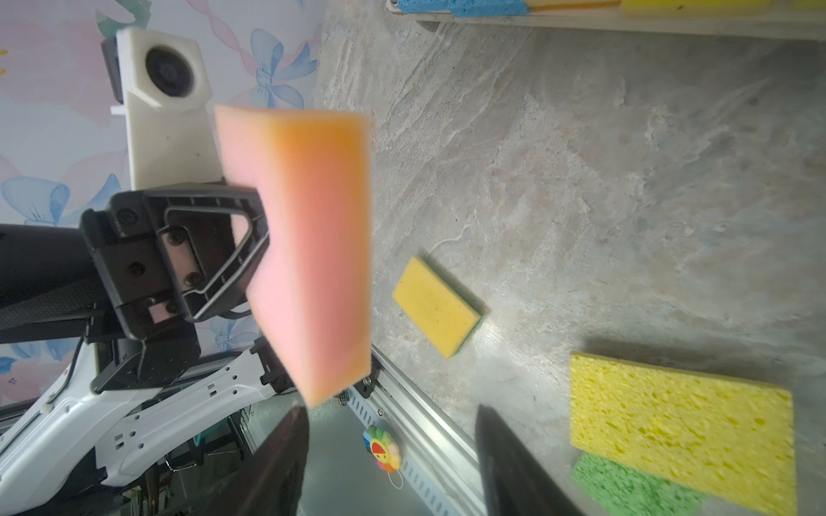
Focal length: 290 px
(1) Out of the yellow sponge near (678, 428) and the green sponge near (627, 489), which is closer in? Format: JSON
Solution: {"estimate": "yellow sponge"}
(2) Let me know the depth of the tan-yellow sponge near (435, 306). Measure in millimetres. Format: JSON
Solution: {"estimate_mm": 370}
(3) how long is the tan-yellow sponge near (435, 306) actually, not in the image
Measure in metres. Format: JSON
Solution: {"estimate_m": 0.114}
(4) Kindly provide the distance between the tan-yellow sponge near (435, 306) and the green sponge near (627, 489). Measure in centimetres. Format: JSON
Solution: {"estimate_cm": 23.0}
